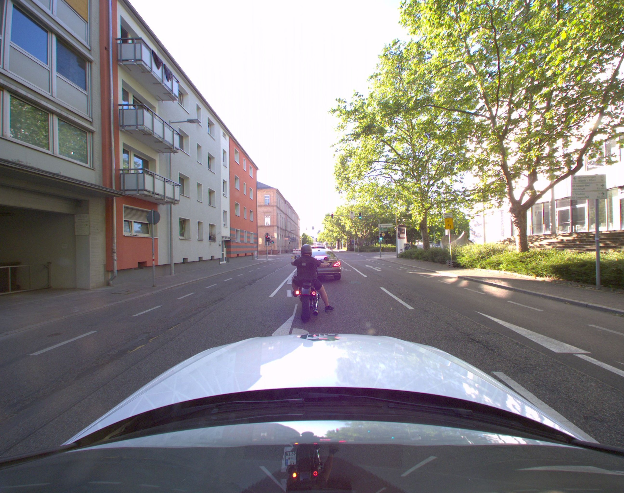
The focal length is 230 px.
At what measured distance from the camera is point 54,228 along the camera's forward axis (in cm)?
907

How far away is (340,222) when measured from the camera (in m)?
69.5

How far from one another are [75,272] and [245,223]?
18.2 meters

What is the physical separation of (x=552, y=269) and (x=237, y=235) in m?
23.8

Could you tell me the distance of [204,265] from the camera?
17.5 m

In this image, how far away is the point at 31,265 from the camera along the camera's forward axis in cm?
900

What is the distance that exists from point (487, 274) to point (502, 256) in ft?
4.58

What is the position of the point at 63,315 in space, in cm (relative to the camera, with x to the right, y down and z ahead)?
(-632, 175, 583)

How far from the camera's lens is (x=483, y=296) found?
22.9 ft

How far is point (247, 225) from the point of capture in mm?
27538

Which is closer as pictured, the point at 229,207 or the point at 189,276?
the point at 189,276

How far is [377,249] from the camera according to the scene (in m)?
51.9

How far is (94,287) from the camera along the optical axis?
8.98 m

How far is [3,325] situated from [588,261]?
16447 millimetres

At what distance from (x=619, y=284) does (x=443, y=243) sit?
36.0 feet

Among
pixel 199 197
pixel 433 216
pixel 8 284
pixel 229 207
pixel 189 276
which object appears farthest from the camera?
pixel 433 216

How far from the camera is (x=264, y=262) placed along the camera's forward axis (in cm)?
2521

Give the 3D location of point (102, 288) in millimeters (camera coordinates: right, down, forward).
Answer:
(-8435, 1671, 9228)

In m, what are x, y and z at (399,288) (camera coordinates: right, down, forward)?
(3.01, 1.53, 8.41)

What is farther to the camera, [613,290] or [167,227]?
[167,227]

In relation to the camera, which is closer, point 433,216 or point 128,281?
point 128,281

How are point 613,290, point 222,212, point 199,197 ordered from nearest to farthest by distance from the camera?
point 613,290 → point 199,197 → point 222,212

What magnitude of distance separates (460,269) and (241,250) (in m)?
20.2
